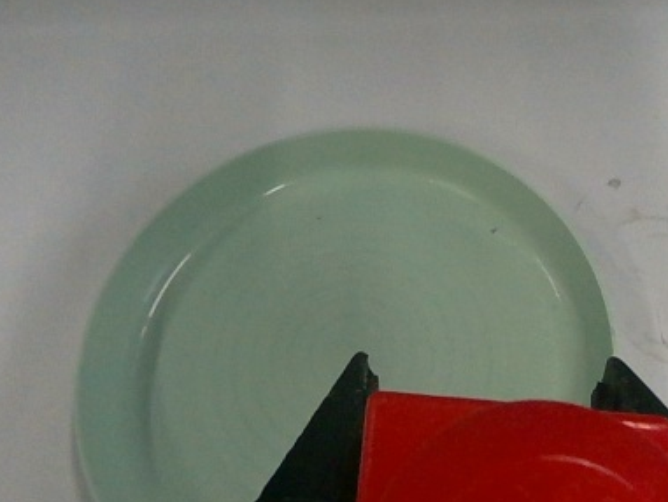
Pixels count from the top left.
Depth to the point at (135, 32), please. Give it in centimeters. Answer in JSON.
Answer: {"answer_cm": 37.7}
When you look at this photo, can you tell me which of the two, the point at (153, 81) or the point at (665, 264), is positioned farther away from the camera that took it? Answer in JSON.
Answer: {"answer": "point at (153, 81)"}
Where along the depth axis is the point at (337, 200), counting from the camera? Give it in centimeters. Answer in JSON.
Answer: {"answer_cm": 29.7}
